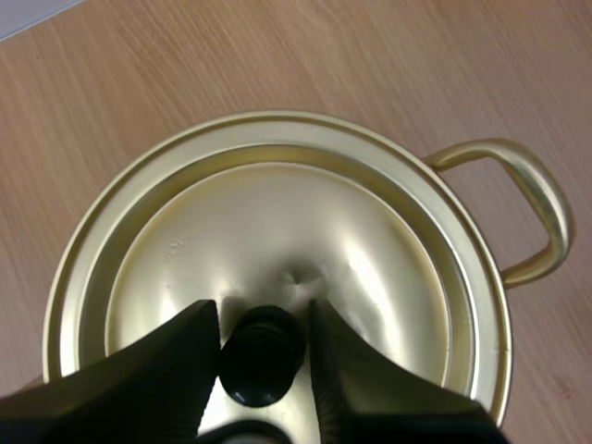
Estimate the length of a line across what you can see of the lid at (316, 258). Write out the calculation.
Real span ≈ 16.0 cm
Edges: (73, 237), (497, 274)
Span in pixels = √((497 - 73)² + (274 - 237)²) = 426 px
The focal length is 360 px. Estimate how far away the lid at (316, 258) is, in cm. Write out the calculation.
Distance = focal length · real span / span in pixels = 360 · 16.0 / 426 = 13.5 cm
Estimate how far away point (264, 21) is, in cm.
21.6
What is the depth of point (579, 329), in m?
0.20
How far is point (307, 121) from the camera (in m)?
0.14
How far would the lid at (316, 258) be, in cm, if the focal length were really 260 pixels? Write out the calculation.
Distance = focal length · real span / span in pixels = 260 · 16.0 / 426 = 9.8 cm
